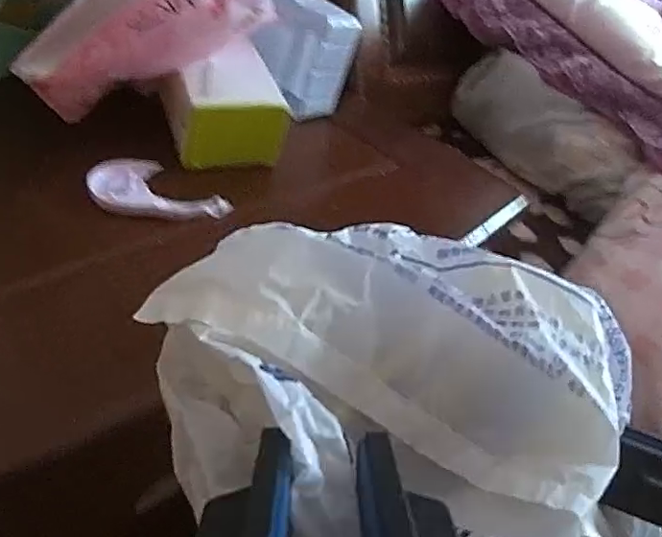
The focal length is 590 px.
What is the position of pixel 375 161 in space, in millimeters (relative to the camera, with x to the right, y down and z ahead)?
(28, -66, 360)

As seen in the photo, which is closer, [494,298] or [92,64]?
[494,298]

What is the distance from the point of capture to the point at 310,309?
0.13m

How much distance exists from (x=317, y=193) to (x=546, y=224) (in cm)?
26.4

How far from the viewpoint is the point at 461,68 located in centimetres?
56.1

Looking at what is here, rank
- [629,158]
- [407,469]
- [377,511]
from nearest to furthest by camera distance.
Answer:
[377,511], [407,469], [629,158]

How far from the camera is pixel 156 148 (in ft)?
1.04

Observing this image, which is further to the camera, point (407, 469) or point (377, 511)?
point (407, 469)

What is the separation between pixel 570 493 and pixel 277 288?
8.2 cm

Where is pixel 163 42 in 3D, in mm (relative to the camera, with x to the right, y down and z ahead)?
(-83, -114, 271)

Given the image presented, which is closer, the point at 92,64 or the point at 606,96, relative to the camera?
the point at 92,64

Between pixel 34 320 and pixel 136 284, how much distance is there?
4.5 centimetres

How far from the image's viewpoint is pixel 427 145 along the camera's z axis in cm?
40.0

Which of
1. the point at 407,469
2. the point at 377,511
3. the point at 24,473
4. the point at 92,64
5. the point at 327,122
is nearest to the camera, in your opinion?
the point at 377,511

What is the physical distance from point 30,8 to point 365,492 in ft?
1.16

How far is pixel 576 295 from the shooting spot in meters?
0.14

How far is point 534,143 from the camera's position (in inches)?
19.69

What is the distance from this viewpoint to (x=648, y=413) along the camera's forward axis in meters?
0.31

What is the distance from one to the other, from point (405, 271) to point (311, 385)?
3.3 centimetres

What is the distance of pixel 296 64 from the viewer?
36.8 centimetres

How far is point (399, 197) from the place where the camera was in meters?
0.33

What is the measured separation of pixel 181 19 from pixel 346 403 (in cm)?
22.2

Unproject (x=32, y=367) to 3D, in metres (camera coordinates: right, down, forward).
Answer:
(-0.104, 0.034, 0.183)
